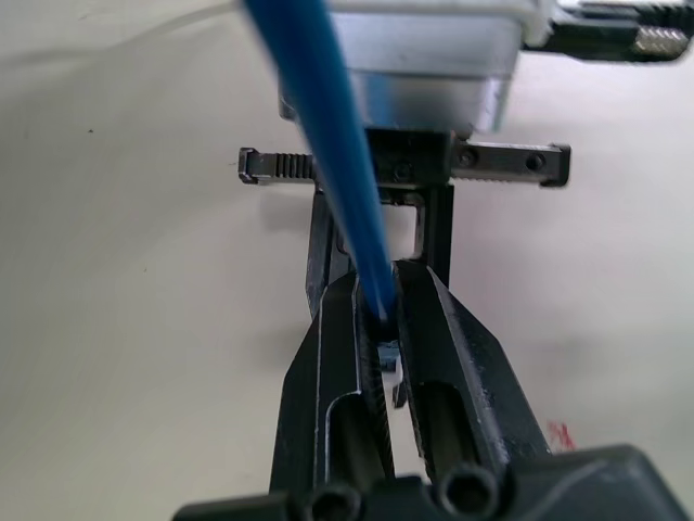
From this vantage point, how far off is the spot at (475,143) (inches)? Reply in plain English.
5.4 inches from the camera.
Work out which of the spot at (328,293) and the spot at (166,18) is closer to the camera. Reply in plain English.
The spot at (328,293) is the nearer one.
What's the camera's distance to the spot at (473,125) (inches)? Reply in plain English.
3.7 inches from the camera.
